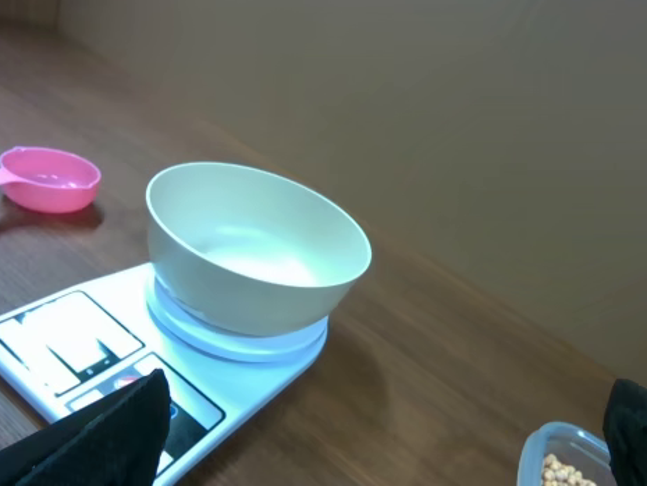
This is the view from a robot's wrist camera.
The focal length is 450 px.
Prompt: How far must I push the gripper forward so the fingertips line up with the bowl at (262, 251)?
Response: About 0.284 meters along the axis.

Prompt: How far left or right should I steer the arm to line up with the scale at (89, 339)?
Response: It comes to 0.188 meters left.

Prompt: I need to center on the bowl at (262, 251). Shift left or right?
Response: Left, judging by the image.

Prompt: How far must the jaws travel forward to reach the level of the scale at (89, 339)?
Response: Approx. 0.154 meters.

